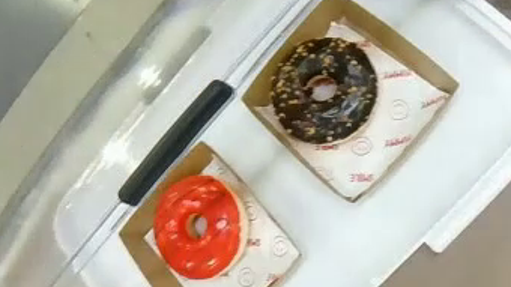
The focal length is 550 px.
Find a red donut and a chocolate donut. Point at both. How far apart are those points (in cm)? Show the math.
Red donut: at (200, 229), depth: about 49.1 cm
Chocolate donut: at (323, 83), depth: about 45.1 cm
Gap across the image: about 16.7 cm
Depth gap = 49.1 - 45.1 = 4.0 cm
Total distance = sqrt(gap across the image^2 + depth gap^2) = sqrt(16.7^2 + 4.0^2) = 17.2 cm
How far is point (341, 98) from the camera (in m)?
0.446
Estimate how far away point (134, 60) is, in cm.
33.9
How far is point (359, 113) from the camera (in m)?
0.443
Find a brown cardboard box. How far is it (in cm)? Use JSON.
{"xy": [367, 26], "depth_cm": 46.1}
